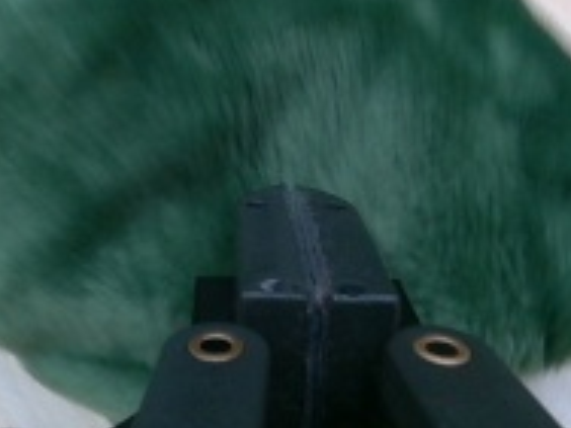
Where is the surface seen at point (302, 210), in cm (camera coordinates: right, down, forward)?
(0.2, -0.1, 9.4)

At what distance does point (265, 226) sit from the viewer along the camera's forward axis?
0.293ft

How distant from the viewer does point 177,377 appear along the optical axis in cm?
6.4

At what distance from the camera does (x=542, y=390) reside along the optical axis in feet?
0.529

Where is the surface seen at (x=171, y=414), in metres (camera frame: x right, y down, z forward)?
(-0.010, 0.018, 0.059)

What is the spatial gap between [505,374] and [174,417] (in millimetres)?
33

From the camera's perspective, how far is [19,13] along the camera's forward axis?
0.318 ft

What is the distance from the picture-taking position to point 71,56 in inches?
4.25

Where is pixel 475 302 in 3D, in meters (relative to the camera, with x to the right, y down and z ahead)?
(0.030, 0.014, 0.108)

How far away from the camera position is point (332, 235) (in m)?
0.088

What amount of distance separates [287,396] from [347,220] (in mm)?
26

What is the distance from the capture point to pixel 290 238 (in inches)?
3.41

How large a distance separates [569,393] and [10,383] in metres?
0.135

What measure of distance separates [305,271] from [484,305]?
0.135 ft

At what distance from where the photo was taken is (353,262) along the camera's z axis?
8.1 centimetres

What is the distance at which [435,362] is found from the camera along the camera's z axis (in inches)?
2.73
